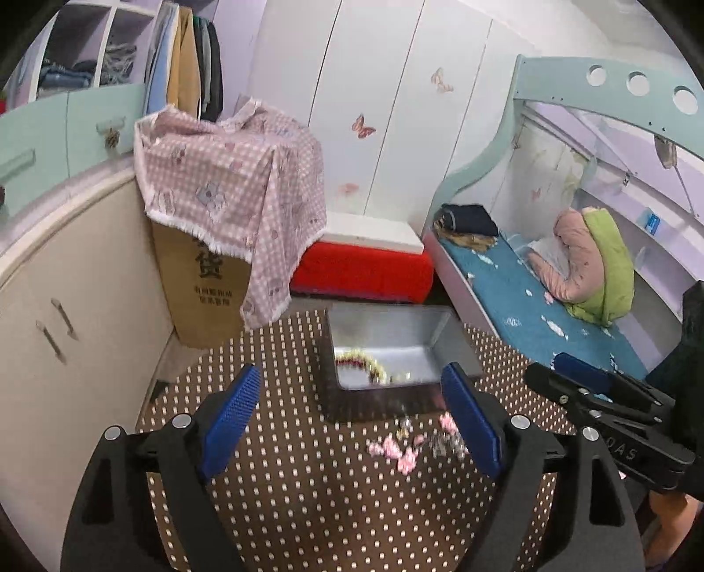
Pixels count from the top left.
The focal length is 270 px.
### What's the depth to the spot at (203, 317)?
95.0 centimetres, roughly.

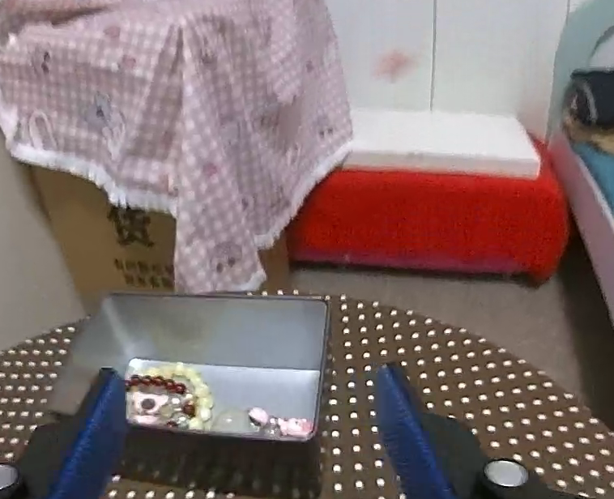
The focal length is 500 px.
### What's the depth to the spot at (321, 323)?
29.4 centimetres, roughly.

